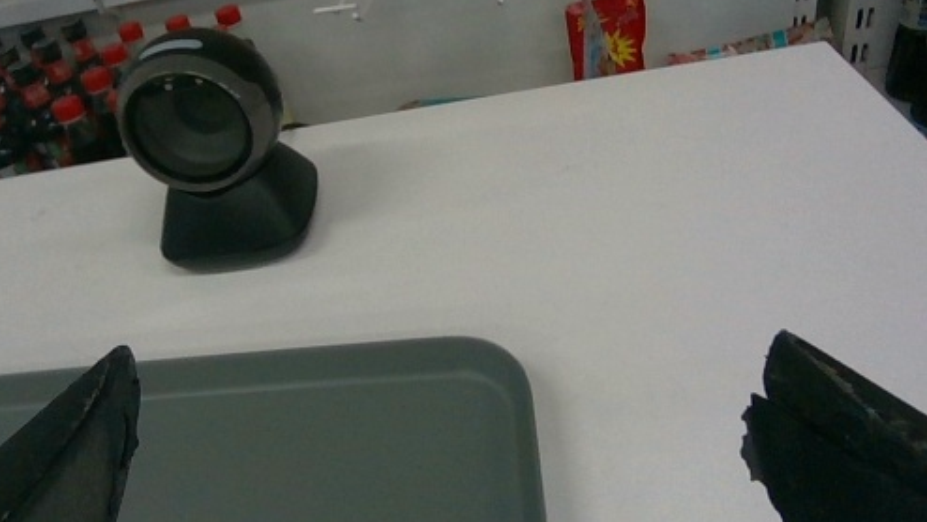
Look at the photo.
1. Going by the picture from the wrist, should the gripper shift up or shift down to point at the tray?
Should be down.
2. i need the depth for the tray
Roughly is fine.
That's 31cm.
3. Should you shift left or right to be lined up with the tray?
Left.
